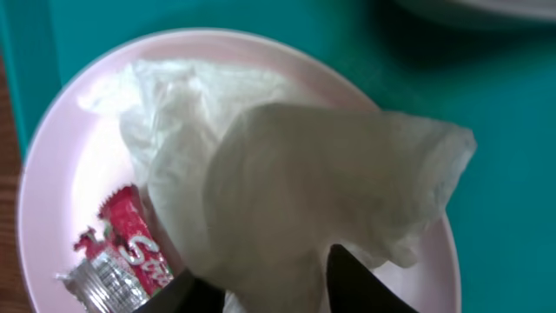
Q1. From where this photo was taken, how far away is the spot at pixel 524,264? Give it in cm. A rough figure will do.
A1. Its depth is about 10 centimetres.

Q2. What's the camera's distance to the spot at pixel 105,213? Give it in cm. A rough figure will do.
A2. Roughly 13 centimetres.

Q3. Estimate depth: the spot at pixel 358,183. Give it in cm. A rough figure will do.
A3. The depth is 10 centimetres.

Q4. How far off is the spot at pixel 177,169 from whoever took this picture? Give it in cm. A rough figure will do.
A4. I'd say 11 centimetres.

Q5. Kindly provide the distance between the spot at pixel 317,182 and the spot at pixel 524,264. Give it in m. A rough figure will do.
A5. 0.08 metres

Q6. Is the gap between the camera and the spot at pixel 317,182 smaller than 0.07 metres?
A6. No.

